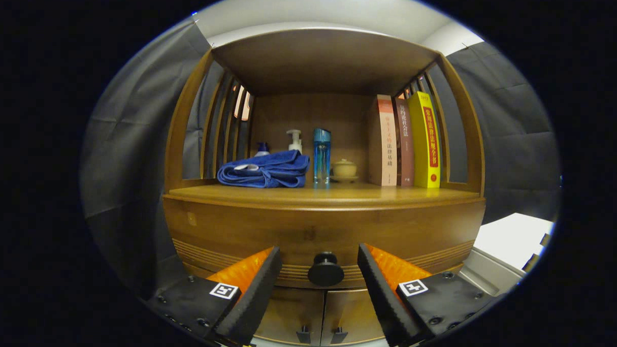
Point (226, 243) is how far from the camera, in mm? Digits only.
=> 207
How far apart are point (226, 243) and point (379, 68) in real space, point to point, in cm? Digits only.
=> 61.3
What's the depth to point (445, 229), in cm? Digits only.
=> 18.4
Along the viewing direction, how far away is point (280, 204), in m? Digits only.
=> 0.207
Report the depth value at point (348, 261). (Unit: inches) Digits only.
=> 7.4
